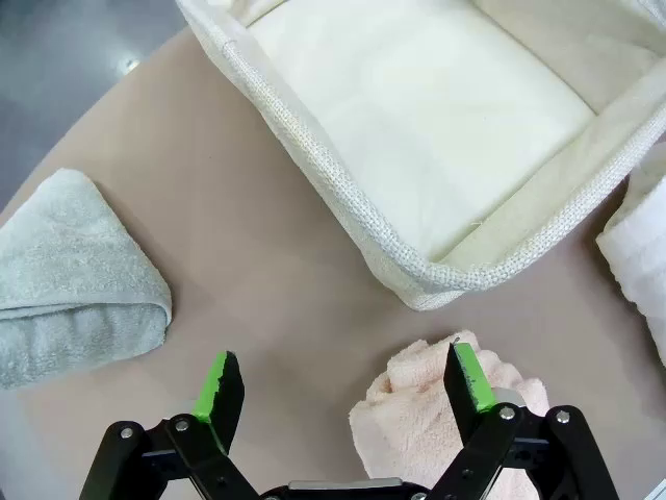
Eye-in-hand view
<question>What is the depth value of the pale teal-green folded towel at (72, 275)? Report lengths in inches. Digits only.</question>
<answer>6.8</answer>
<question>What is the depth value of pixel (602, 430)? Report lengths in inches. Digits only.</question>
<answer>8.1</answer>
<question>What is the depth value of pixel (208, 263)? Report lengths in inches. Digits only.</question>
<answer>10.3</answer>
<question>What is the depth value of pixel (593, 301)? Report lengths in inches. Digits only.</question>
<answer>8.6</answer>
